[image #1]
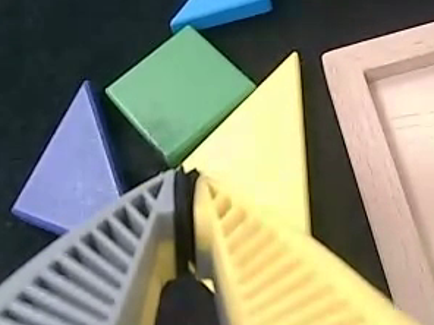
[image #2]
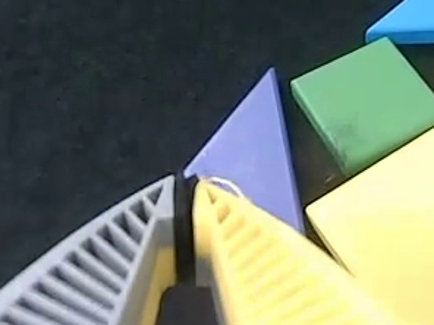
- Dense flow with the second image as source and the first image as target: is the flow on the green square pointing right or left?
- Left
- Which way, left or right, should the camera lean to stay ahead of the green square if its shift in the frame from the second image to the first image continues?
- Left
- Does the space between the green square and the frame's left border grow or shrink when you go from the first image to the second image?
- Grow
